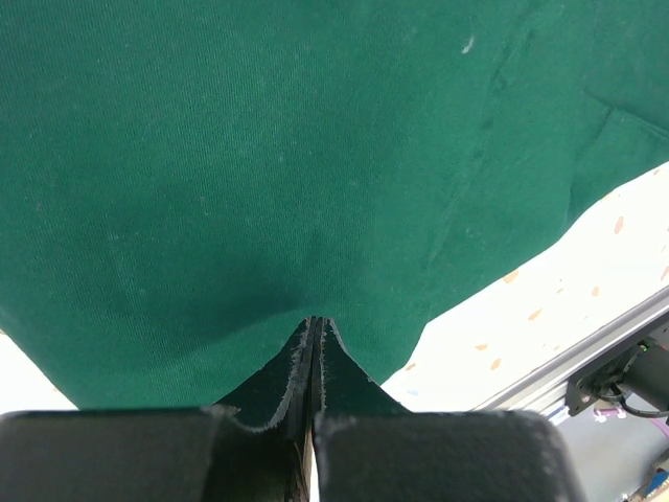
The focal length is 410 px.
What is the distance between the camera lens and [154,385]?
0.162m

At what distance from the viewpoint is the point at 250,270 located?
155 millimetres

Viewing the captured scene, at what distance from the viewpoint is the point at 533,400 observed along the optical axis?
17.52 inches

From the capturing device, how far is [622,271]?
15.97 inches

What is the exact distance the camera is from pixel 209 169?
0.134 metres

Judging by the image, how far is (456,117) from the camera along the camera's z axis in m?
0.172

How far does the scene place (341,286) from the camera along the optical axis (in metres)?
0.173

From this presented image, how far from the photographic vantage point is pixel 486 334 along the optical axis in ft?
1.137

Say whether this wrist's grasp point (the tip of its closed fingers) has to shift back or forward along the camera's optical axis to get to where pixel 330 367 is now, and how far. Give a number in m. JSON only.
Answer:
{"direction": "back", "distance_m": 0.052}

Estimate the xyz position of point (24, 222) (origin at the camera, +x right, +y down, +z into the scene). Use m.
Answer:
(-0.093, -0.009, 0.118)

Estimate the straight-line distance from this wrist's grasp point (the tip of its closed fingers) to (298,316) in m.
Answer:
0.026

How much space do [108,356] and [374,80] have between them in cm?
13.8

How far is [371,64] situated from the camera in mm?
142

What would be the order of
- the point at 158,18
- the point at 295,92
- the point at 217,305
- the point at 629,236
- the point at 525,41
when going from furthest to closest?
1. the point at 629,236
2. the point at 525,41
3. the point at 217,305
4. the point at 295,92
5. the point at 158,18

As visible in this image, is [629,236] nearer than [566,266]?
No

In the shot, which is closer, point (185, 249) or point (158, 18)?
point (158, 18)

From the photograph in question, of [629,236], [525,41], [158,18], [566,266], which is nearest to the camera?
[158,18]

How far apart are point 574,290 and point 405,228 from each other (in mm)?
280

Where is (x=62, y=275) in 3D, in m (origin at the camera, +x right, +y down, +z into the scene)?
(-0.088, 0.007, 0.127)

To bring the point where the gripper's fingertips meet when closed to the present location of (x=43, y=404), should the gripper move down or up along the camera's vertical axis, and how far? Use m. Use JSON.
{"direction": "down", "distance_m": 0.050}

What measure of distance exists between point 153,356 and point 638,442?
843 millimetres

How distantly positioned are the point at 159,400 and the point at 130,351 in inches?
1.18

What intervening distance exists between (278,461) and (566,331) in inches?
17.03

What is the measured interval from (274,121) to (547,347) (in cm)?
38.1

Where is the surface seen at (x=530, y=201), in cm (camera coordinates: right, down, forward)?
(10.3, -2.9, 22.1)

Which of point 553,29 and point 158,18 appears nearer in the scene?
point 158,18

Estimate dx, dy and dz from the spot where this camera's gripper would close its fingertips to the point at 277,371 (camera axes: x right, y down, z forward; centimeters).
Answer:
(-0.6, 0.3, -5.5)
